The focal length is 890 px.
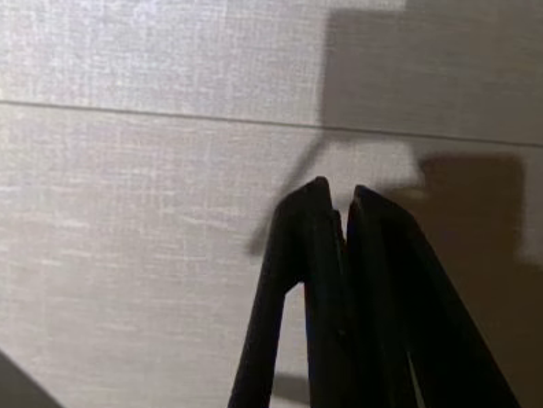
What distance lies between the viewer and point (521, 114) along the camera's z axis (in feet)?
1.393

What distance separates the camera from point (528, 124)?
0.426m

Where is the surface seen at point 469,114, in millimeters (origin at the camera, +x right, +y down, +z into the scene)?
(94, -42, 425)

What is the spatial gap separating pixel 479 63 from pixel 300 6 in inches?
3.41

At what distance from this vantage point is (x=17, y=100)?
43.1 centimetres

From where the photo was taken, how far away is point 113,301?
465mm

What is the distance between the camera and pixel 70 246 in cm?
45.5

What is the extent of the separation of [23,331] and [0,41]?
152mm

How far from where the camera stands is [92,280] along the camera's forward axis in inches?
18.15

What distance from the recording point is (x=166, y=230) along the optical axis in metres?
0.451

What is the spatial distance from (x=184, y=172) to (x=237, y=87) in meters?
0.050

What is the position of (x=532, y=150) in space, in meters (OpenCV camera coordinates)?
(0.126, -0.026, 0.430)

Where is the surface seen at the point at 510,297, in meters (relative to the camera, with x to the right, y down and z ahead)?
(0.123, 0.048, 0.455)

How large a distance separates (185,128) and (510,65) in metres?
0.155

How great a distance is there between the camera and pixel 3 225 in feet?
1.484

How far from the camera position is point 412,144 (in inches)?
16.96
